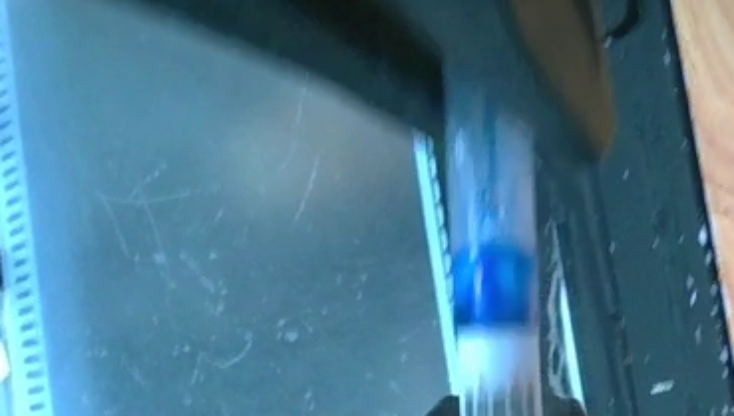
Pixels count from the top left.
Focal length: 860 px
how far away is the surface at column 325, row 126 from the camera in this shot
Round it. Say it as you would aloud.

forty-four centimetres

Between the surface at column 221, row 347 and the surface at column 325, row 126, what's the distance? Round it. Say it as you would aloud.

fourteen centimetres

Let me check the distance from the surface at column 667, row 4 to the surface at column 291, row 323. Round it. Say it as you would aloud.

twenty-four centimetres

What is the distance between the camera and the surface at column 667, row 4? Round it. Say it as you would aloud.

thirty-two centimetres

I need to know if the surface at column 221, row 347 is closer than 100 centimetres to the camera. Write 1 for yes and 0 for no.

1

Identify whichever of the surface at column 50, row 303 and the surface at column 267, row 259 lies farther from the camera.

the surface at column 50, row 303

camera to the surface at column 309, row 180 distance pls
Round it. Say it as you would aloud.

forty-four centimetres

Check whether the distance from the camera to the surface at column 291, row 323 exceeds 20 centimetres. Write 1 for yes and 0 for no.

1

